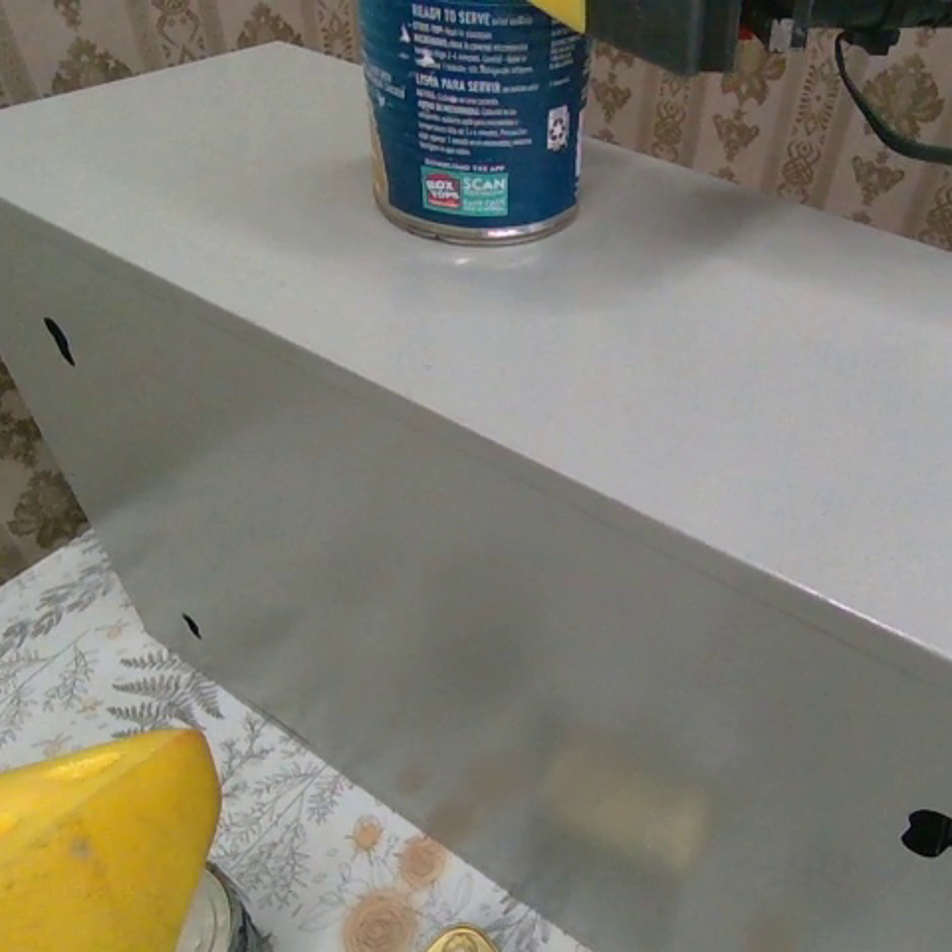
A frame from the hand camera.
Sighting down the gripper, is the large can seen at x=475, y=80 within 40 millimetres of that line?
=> No.
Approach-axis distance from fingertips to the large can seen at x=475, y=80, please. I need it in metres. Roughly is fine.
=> 0.21 metres in the pointing direction.
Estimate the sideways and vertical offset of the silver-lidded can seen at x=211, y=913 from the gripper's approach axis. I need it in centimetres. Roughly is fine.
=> Shift 17 centimetres to the left and 25 centimetres down.
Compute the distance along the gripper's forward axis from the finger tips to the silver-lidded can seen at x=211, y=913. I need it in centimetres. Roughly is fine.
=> 15 centimetres from the fingertips.
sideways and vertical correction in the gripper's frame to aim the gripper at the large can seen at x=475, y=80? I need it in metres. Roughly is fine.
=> Aligning the claw with the large can seen at x=475, y=80 in the tool frame takes 0.04 metres to the left and 0.08 metres up.
